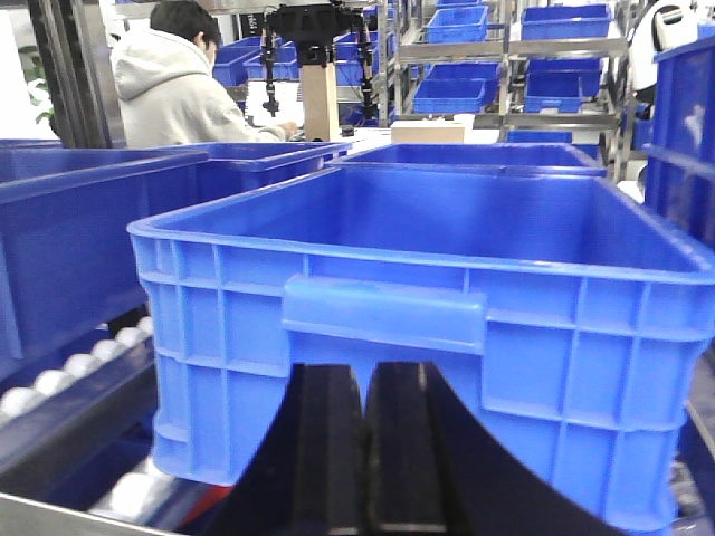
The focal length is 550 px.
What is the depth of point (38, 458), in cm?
39.8
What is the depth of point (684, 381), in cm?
26.3
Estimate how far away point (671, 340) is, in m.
0.25
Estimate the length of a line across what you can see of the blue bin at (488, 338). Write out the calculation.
Actual size ≈ 28.5 cm
Opposite edges: (151, 301), (694, 362)
Size in pixels = √((694 - 151)² + (362 - 301)²) = 546 px
